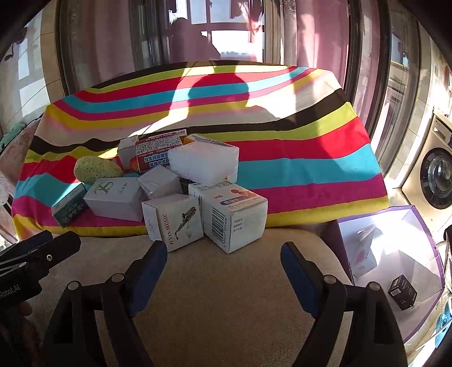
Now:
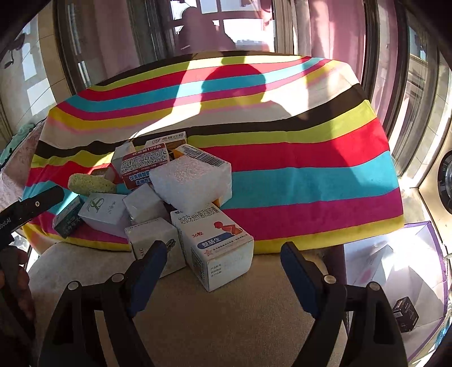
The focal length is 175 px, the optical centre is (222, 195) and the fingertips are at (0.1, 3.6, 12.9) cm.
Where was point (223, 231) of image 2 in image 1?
[240, 195]
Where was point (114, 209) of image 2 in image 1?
[126, 190]
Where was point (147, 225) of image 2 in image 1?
[165, 198]
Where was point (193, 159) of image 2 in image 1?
[206, 143]
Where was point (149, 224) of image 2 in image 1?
[165, 197]
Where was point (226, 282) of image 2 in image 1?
[244, 244]
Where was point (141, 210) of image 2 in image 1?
[158, 185]
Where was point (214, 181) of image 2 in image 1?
[228, 159]
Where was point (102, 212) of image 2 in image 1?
[112, 193]
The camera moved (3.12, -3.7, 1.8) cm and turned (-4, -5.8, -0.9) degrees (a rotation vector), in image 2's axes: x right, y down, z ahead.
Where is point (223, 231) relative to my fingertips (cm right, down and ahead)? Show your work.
Same point in image 1: (240, 195)
Lens distortion: small
Without the rotation = (240, 195) rotated by (4, 5.8, 0.9) degrees = (258, 183)
Shift in y = 183 - 231 = -48 px
Pixels from centre = 183 - 195 = -12 px
Depth = (focal length × move down - pixels from centre × move ahead) / shift = (175 × (-3.7) - (-12) × 1.8) / (-48) = (-647.5 - (-21.6)) / (-48) = -625.9 / (-48) = 13.0 cm
Right of the camera = (x - centre x) × depth / focal length = (223 - 222) × 13.0 / 175 = 0.1 cm
Down from the camera = (y - centre y) × depth / focal length = (231 - 195) × 13.0 / 175 = 2.7 cm
From the fingertips = (right, down, depth) - fingertips = (0.1, 2.7, 13.0) - (0.1, 3.6, 12.9) = (0.0, -0.9, 0.1) cm
Between the fingers? yes
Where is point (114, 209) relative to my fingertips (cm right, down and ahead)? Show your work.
Same point in image 1: (126, 190)
Lens distortion: too large to triangulate
Depth by eye ≈ 17.1 cm
Right of the camera ≈ -12.4 cm
Down from the camera ≈ 1.7 cm
From the fingertips = (right, down, depth) - fingertips = (-12.4, 1.7, 17.1) - (0.1, 3.6, 12.9) = (-12.5, -1.9, 4.2) cm
Between the fingers? no
